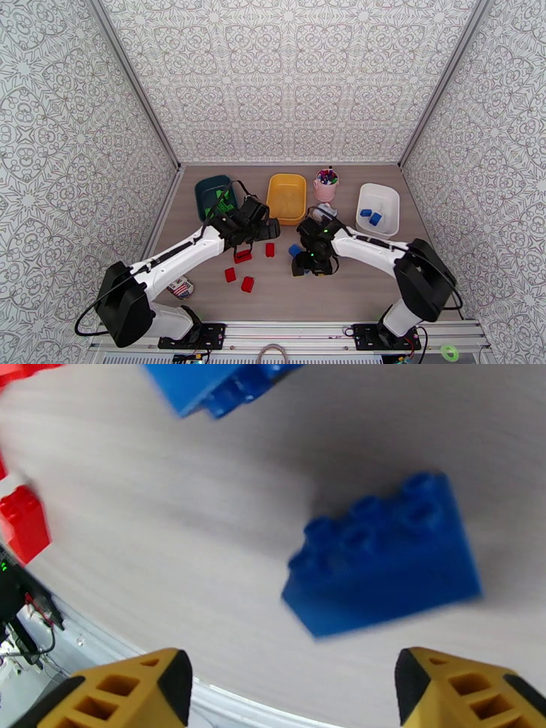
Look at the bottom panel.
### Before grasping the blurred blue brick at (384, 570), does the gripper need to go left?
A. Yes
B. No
B.

